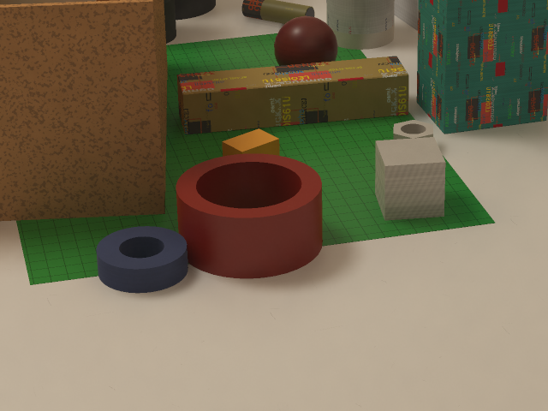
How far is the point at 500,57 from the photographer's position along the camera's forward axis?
4.487 ft

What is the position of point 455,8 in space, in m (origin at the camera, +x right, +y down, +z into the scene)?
(0.145, -0.157, 1.338)

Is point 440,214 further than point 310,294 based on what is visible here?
Yes

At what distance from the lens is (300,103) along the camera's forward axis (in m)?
1.40

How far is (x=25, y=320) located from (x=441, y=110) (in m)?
0.43

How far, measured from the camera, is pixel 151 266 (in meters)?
1.16

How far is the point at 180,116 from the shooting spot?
1.42 metres

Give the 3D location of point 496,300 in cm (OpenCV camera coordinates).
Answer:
(15.1, 6.5, 114.1)

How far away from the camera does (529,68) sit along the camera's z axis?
137.9 cm

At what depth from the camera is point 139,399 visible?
3.422 ft

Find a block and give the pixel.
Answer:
(409, 178)

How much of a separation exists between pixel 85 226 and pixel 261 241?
16.0 cm

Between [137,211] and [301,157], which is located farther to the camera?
[301,157]

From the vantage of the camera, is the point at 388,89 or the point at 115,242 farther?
the point at 388,89

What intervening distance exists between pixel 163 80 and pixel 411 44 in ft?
0.93

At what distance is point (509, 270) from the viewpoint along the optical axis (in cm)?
117.9

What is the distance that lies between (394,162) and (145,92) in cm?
19.0

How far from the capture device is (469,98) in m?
1.38
